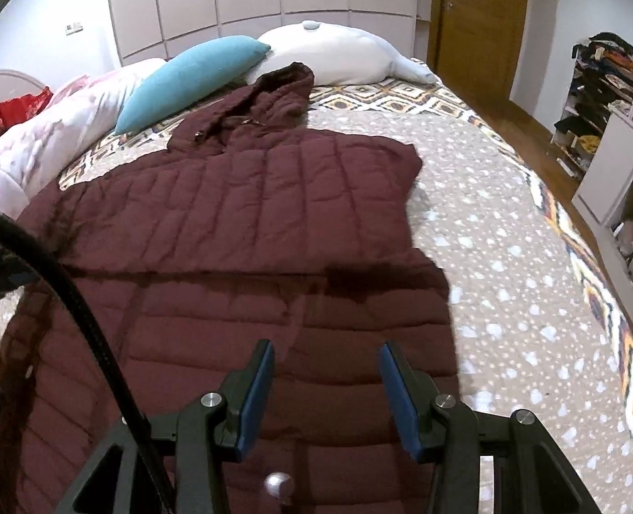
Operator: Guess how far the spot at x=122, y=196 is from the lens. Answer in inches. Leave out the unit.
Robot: 11.1
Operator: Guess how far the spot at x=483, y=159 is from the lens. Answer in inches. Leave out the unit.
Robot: 13.9
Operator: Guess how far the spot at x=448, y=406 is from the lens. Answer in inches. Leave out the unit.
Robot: 2.7
